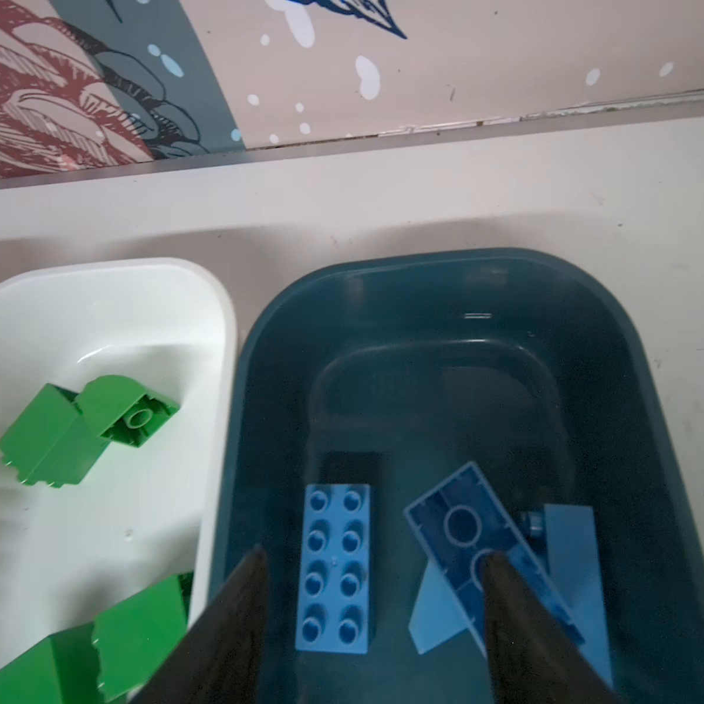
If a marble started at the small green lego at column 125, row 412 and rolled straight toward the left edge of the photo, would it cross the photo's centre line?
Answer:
no
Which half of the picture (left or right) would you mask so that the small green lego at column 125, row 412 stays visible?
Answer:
right
